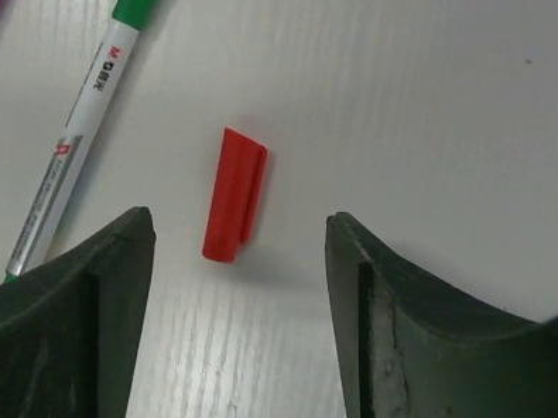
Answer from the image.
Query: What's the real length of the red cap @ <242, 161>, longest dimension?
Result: approx. 1.6 inches
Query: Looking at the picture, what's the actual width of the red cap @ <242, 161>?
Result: approx. 0.6 inches
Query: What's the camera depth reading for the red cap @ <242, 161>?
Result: approx. 6.8 inches
